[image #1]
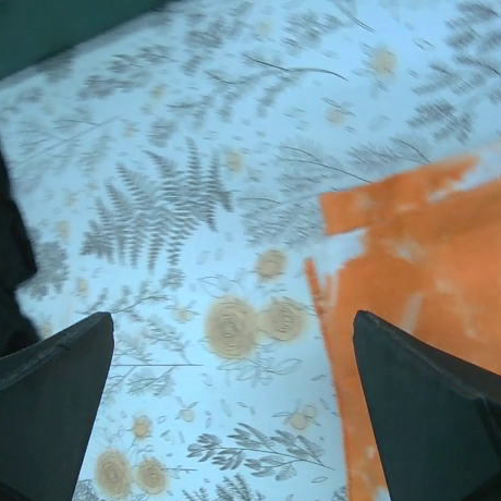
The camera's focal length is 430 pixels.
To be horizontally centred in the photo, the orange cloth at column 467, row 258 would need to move left.
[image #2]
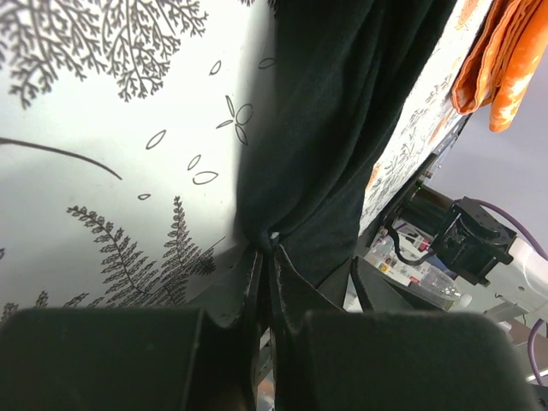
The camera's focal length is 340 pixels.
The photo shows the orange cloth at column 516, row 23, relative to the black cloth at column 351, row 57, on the right.
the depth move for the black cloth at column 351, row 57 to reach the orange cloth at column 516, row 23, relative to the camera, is farther
